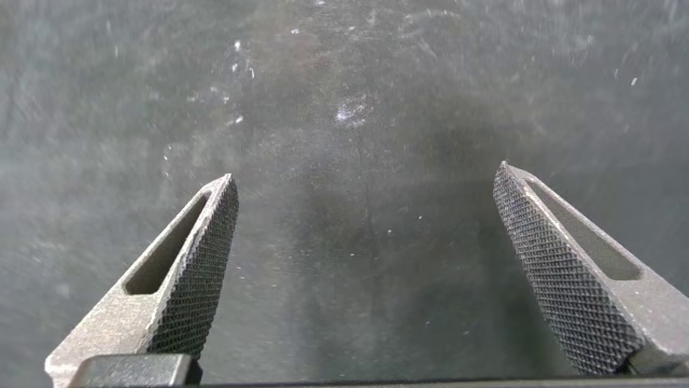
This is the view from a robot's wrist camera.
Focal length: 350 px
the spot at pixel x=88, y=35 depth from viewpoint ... 26.6 cm.
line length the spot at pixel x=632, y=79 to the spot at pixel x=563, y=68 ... 4.1 cm.
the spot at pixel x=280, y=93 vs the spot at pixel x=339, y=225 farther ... The spot at pixel x=280, y=93.
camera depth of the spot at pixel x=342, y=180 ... 20.9 cm.
